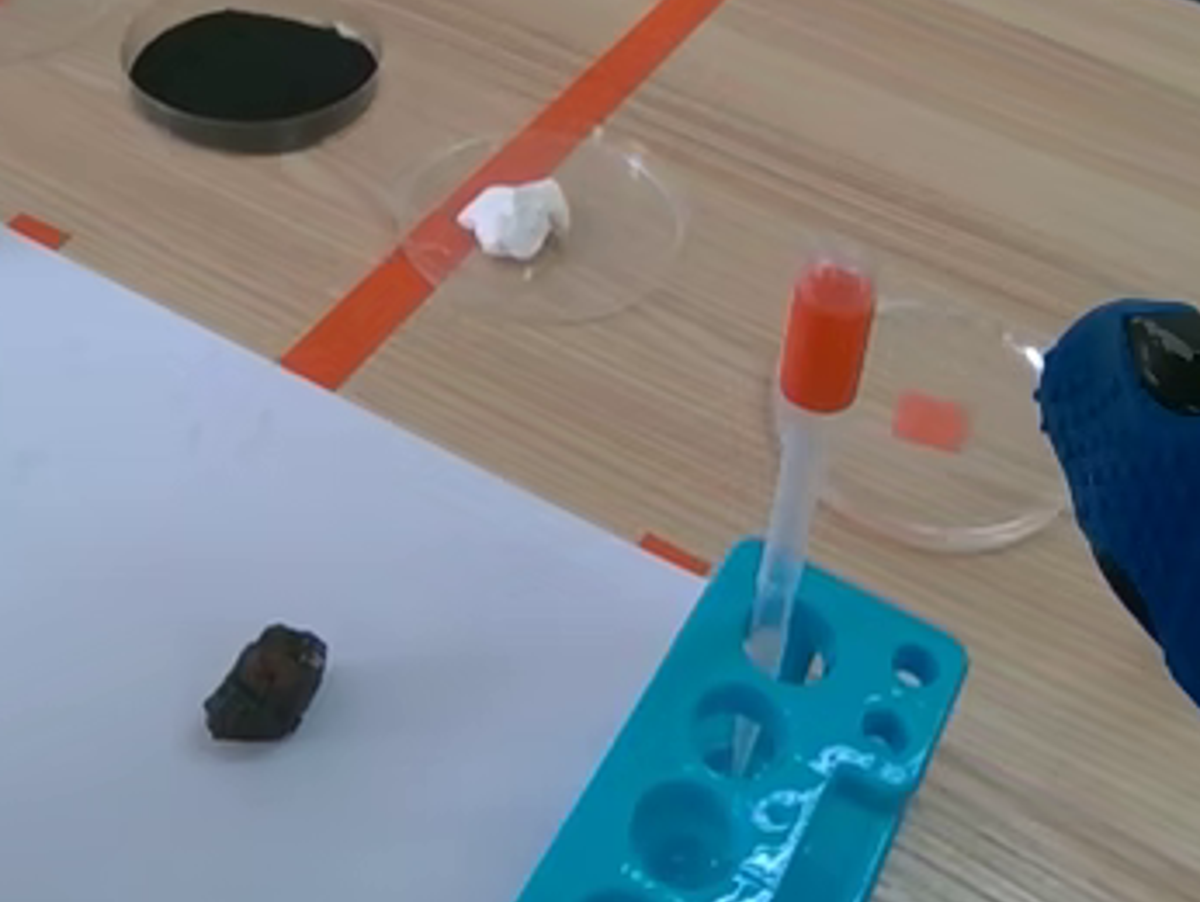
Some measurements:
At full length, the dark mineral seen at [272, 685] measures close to 3 centimeters.
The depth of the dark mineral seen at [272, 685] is 29 centimeters.
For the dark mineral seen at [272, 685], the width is 2 centimeters.
